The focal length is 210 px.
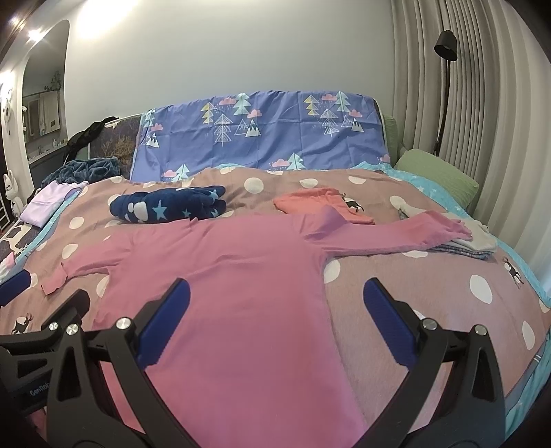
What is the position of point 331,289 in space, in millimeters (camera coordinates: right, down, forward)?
(88, 112, 309)

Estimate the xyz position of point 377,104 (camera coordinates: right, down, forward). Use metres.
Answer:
(0.690, -0.759, 1.151)

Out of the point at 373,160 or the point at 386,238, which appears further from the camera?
the point at 373,160

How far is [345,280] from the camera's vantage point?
321mm

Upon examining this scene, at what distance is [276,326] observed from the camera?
0.253m

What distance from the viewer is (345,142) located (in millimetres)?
1122

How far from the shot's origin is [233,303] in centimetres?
28.9

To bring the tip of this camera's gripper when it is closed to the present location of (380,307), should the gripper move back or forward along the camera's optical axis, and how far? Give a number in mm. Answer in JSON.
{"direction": "back", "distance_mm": 45}

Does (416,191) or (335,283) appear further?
(416,191)

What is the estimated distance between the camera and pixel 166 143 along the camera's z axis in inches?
42.08

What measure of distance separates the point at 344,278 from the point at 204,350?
9.50 inches

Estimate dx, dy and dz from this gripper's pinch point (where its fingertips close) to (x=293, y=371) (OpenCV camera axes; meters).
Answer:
(0.020, 0.140, 0.066)

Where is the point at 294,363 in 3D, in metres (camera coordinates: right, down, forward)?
(0.024, 0.170, 0.204)

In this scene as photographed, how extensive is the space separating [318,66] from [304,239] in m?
1.315

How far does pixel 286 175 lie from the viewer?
0.823 metres

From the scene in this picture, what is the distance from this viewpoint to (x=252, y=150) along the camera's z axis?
3.593 feet

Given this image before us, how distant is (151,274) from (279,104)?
3.624 ft

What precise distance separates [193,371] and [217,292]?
13.6cm

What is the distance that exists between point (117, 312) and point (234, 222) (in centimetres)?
32.6

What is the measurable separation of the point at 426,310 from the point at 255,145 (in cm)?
106.4

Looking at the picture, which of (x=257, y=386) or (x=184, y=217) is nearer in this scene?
(x=257, y=386)

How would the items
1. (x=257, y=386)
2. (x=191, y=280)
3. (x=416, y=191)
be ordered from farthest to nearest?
(x=416, y=191) > (x=191, y=280) > (x=257, y=386)

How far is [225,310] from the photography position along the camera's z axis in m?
0.278

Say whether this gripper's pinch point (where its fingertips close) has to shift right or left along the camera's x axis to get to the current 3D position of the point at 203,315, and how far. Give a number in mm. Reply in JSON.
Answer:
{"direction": "left", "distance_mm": 103}

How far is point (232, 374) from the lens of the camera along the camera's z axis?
0.194 meters

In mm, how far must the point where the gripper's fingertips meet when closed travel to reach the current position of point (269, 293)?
189

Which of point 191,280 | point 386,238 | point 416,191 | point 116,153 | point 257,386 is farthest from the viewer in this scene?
point 116,153
